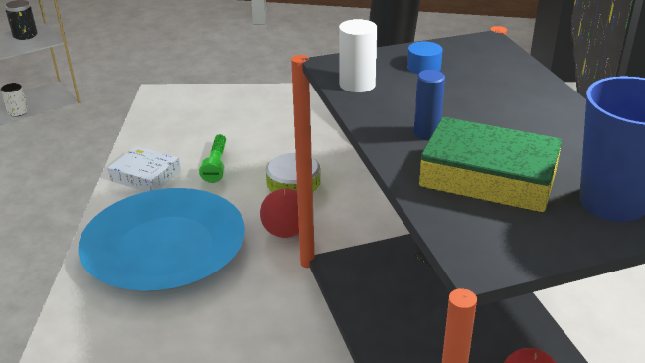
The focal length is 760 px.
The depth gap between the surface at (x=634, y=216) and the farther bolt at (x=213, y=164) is 0.583 metres.
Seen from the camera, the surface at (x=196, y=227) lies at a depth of 1.118 metres.
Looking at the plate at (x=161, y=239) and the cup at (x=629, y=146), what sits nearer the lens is the cup.
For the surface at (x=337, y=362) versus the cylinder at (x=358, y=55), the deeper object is the surface at (x=337, y=362).
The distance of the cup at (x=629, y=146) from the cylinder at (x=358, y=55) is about 0.309 metres.
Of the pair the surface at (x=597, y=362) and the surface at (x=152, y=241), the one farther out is the surface at (x=152, y=241).
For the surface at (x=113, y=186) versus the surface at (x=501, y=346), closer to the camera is the surface at (x=501, y=346).
